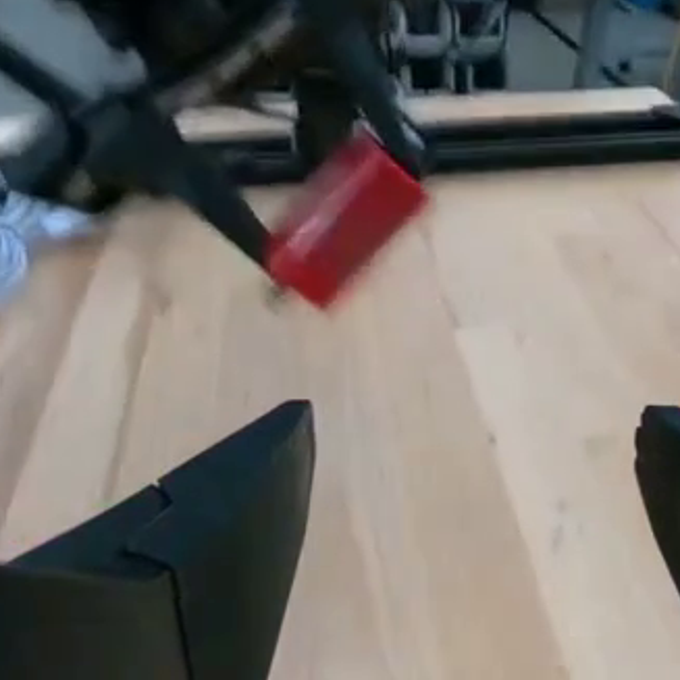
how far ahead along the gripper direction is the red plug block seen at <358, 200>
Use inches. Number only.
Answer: 4.8
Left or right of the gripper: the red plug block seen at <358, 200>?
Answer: left
